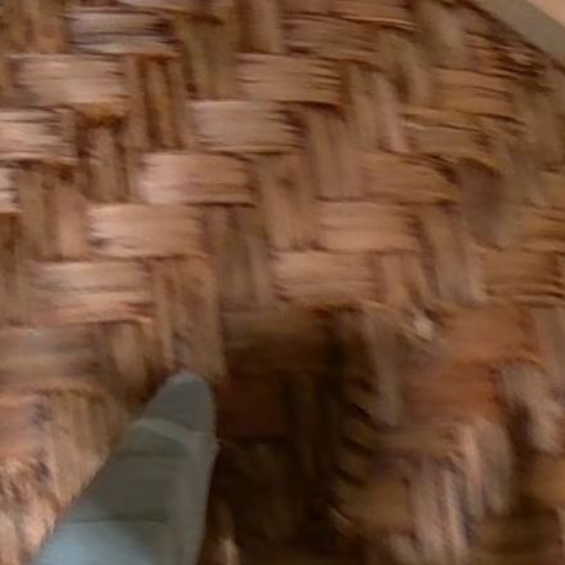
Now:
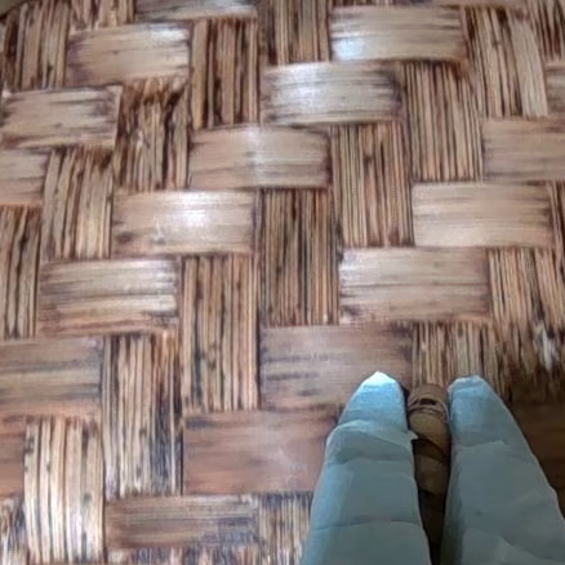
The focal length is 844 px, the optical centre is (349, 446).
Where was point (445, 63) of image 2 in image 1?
[330, 106]
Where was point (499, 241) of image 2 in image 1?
[385, 246]
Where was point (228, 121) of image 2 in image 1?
[169, 146]
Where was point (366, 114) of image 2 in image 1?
[278, 145]
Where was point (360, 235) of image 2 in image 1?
[285, 241]
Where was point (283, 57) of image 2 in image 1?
[205, 93]
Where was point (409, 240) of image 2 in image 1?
[321, 245]
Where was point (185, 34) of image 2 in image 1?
[118, 66]
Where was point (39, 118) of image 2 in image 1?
out of view
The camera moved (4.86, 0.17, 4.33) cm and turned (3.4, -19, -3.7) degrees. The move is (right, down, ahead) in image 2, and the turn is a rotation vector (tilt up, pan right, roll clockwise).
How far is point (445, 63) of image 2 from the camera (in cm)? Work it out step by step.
Same point in image 1: (330, 106)
Lens distortion: small
Corrected for the turn = (330, 106) rotated by (-3.4, 19, 3.7) degrees = (637, 156)
Disparity in x = 637 - 445 = 192 px
Pixels from centre = 637 - 349 = 288 px
Depth = (focal length × move right - pixels from centre × move ahead) / disparity = (844 × 4.86 - 288 × 4.33) / 192 = (4101.84 - 1247.04) / 192 = 2854.8 / 192 = 14.9 cm
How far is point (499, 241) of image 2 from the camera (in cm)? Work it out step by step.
Same point in image 1: (385, 246)
Lens distortion: small
Corrected for the turn = (385, 246) rotated by (-3.4, 19, 3.7) degrees = (691, 298)
Disparity in x = 691 - 499 = 192 px
Pixels from centre = 691 - 349 = 342 px
Depth = (focal length × move right - pixels from centre × move ahead) / disparity = (844 × 4.86 - 342 × 4.33) / 192 = (4101.84 - 1480.86) / 192 = 2620.98 / 192 = 13.7 cm
